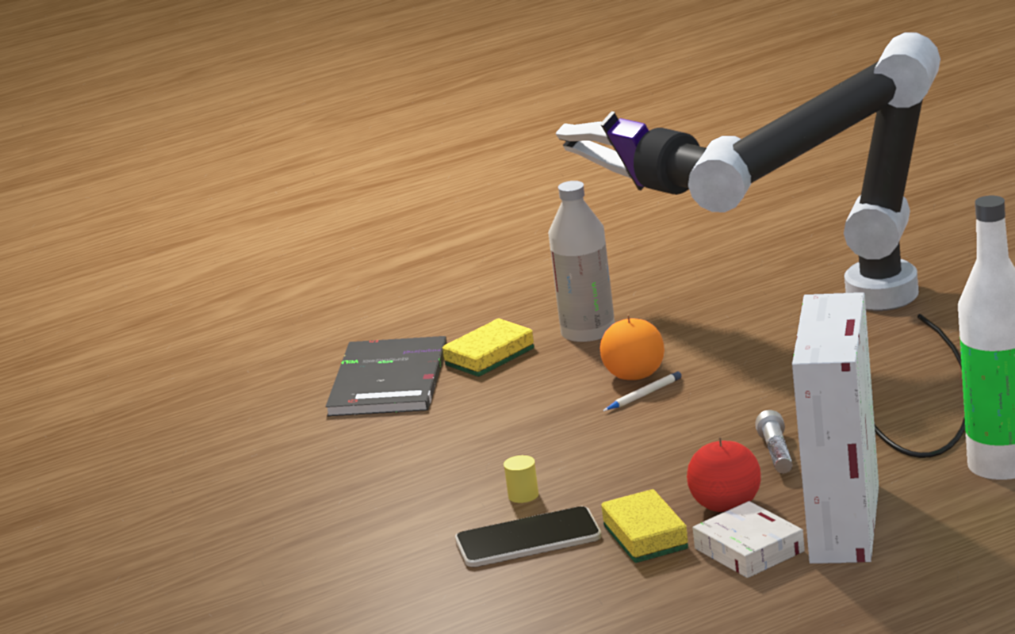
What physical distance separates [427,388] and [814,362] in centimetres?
67.3

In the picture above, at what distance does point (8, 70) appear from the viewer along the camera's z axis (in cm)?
465.1

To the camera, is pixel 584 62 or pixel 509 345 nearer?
pixel 509 345

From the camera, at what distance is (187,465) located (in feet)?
10.741

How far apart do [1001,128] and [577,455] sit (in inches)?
40.37

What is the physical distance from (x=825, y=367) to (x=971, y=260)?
2.549 ft

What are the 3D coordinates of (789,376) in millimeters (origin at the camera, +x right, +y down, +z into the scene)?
(323, 68, 3298)

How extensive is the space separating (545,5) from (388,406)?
1.439 meters

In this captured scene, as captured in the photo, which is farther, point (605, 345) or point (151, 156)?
point (151, 156)

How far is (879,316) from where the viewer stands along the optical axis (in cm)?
341.4

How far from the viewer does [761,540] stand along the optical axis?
2904mm

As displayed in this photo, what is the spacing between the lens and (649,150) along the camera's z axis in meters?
3.341

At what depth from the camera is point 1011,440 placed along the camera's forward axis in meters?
2.996

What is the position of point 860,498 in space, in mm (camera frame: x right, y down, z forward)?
(352, 181, 2862)

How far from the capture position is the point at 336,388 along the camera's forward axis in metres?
3.382

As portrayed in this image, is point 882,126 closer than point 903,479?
No

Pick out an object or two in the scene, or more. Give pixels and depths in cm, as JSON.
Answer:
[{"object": "bolt", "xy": [775, 439], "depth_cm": 310.6}, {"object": "pen", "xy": [645, 391], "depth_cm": 329.2}]

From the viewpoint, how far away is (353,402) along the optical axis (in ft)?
10.969
